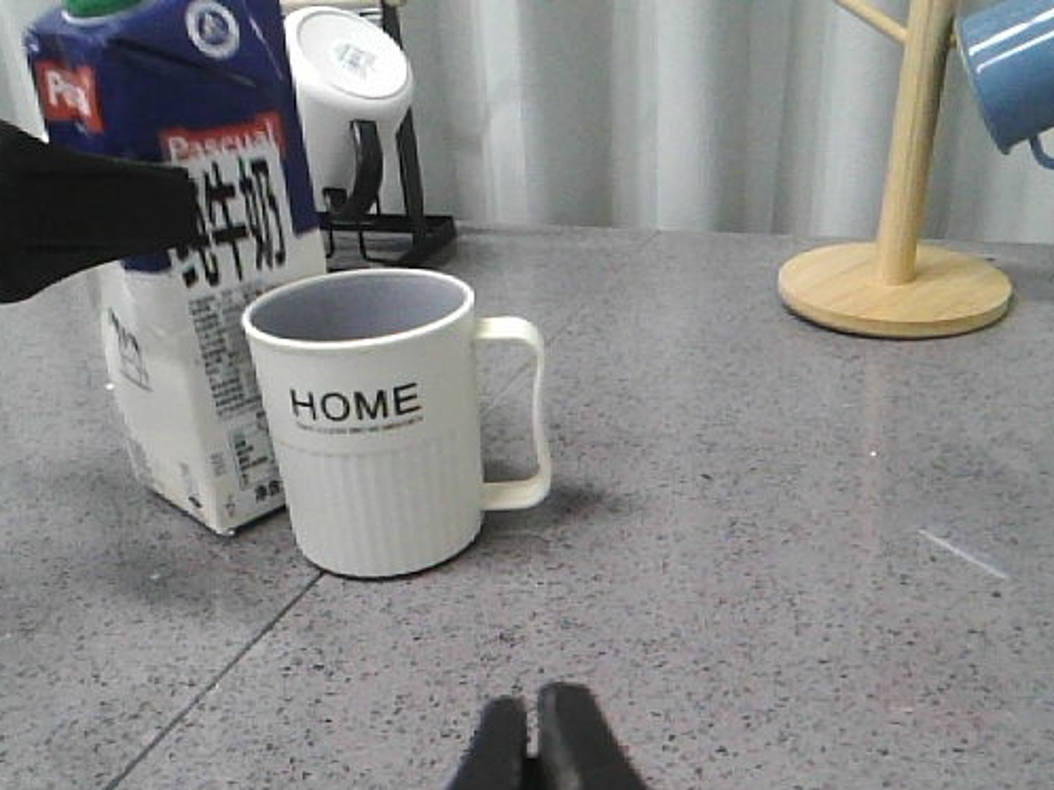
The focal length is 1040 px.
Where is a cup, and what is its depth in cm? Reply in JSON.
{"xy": [379, 424], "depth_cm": 35.9}
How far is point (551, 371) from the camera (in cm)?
55.8
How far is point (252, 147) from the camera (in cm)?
37.2
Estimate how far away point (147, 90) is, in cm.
34.1
